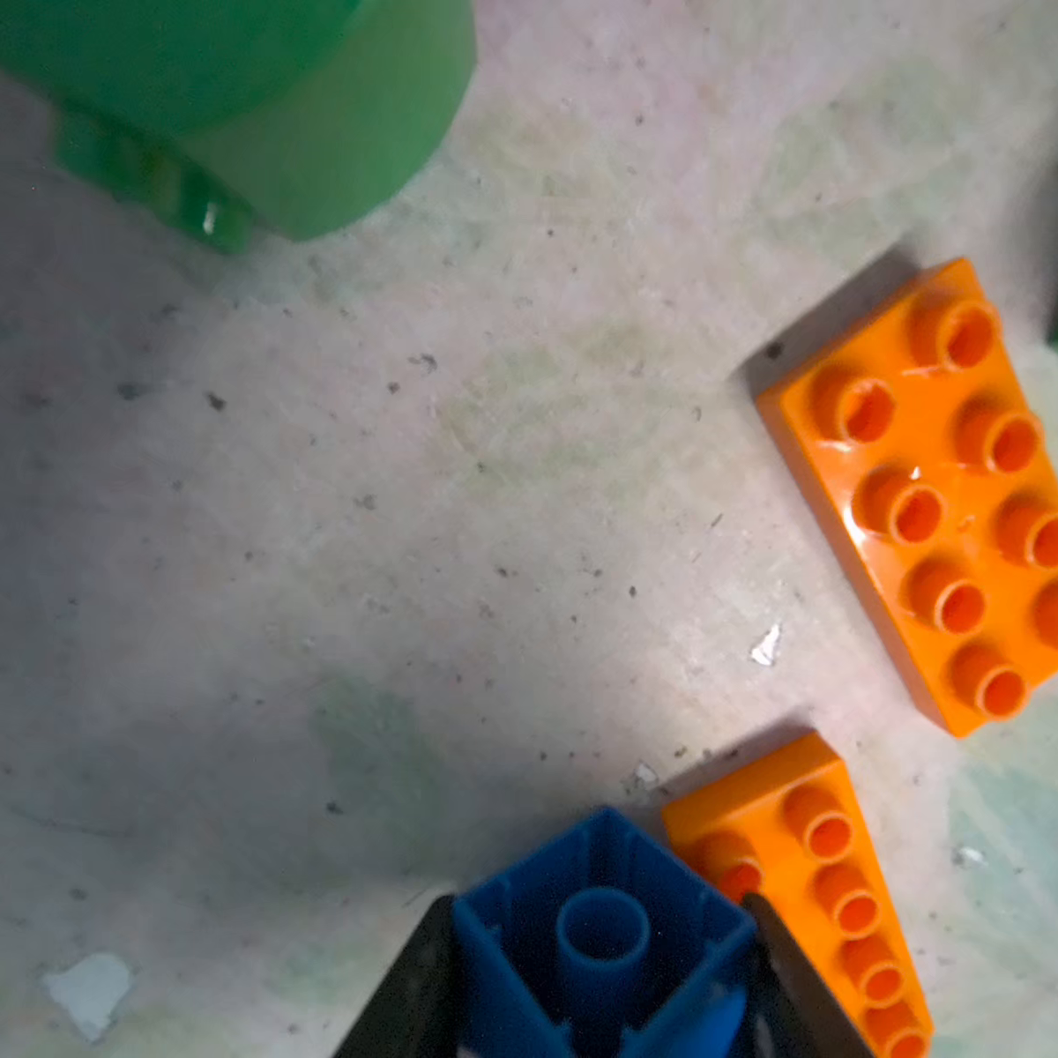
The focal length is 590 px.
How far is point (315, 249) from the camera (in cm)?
7.9
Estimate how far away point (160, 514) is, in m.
0.085
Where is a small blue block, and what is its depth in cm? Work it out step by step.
Location: (592, 905)
Edges: (456, 932), (755, 932)
Size in the image = 755 - 456 = 299 px
True size ≈ 4.1 cm
Depth = focal length × true size / size in the image = 590 × 4.1 / 299 = 8.1 cm
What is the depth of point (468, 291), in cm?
8.3
